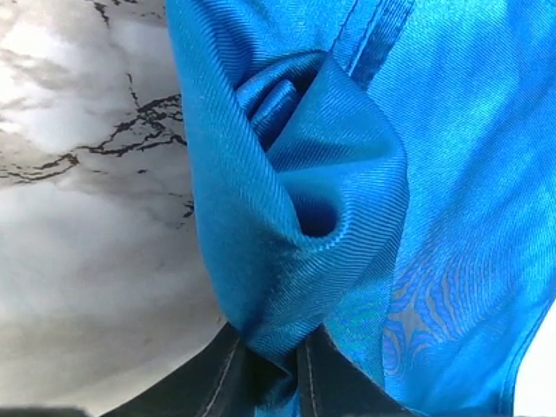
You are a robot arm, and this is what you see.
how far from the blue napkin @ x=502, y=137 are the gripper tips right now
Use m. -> roughly 0.097 m
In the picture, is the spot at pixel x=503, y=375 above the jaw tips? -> no
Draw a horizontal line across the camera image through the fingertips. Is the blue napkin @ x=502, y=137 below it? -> no
